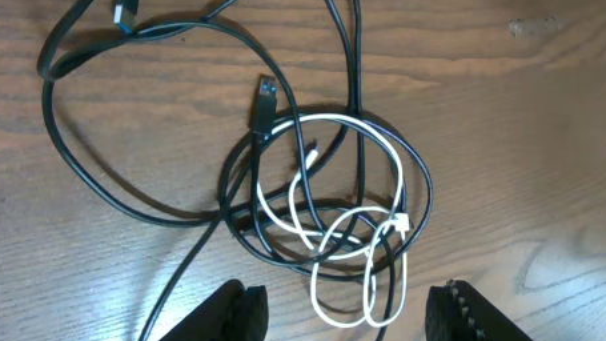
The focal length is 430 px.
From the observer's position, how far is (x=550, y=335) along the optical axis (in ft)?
1.46

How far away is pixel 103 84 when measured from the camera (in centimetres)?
27.3

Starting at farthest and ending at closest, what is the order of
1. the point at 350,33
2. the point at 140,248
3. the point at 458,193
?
the point at 458,193 > the point at 350,33 > the point at 140,248

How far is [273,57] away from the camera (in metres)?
0.31

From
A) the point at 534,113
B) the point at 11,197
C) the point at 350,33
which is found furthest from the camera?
the point at 534,113

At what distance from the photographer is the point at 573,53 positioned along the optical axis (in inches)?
17.30

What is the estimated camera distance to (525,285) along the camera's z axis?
0.43 metres

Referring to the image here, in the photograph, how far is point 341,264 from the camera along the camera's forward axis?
1.125 ft

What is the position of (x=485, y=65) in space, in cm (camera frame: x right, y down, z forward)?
(17.3, -9.9, 39.0)

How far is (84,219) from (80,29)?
0.11 m

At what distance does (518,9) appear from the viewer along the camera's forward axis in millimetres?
404

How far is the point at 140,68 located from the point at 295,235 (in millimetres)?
155

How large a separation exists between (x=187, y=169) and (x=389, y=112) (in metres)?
0.17

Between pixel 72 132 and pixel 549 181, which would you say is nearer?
pixel 72 132

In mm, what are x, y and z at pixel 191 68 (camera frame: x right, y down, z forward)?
(-73, -68, 292)

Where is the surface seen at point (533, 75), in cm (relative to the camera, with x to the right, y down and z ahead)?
(23.6, -9.7, 41.7)

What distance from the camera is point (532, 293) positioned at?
43.0cm

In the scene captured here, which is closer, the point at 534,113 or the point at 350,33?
the point at 350,33

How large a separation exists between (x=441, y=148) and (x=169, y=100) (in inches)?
8.97

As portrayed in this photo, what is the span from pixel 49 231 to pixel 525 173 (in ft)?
1.32

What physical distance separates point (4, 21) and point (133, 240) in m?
0.14

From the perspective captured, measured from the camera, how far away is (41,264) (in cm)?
26.7

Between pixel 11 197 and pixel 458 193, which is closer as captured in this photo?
pixel 11 197
